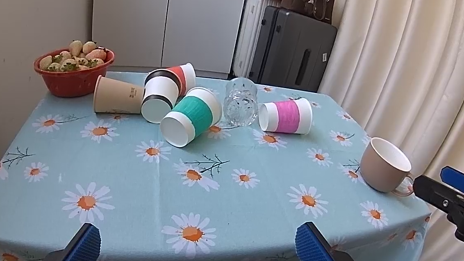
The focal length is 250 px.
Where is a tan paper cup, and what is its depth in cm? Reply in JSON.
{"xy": [117, 94], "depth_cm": 42.0}
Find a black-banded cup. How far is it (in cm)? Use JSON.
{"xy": [160, 96], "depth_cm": 42.0}
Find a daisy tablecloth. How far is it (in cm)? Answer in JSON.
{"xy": [125, 186], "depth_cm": 32.1}
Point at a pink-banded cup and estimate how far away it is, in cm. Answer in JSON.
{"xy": [287, 116], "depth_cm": 45.3}
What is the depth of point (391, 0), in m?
0.758
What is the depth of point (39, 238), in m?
0.233
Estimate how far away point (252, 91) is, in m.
0.476
